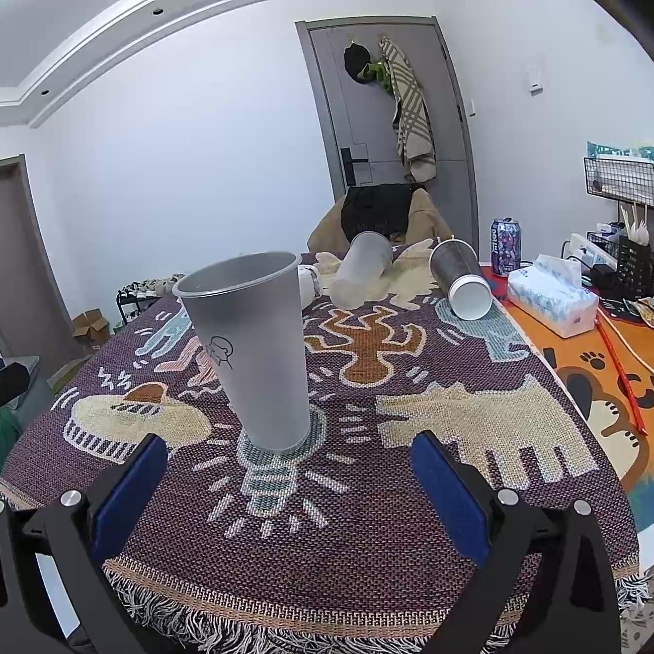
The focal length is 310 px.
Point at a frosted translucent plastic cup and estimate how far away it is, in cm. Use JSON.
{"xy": [241, 303], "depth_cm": 17.1}
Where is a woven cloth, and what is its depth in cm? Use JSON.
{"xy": [322, 546], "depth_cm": 17.0}
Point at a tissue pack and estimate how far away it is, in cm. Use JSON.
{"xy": [546, 289], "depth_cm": 31.6}
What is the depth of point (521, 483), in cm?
16.1
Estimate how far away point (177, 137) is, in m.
1.621
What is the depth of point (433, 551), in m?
0.145
